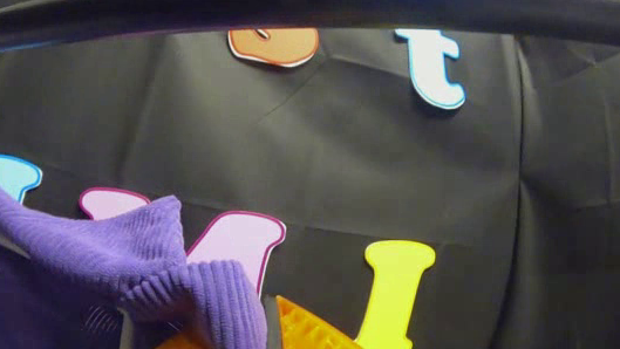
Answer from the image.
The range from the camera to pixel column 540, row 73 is 0.908 meters.
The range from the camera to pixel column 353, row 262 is 0.643 meters.
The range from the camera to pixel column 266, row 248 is 0.594 meters.
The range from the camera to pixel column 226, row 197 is 0.602 meters.
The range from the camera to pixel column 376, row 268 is 0.652 meters.
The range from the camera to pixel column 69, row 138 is 0.535 meters.
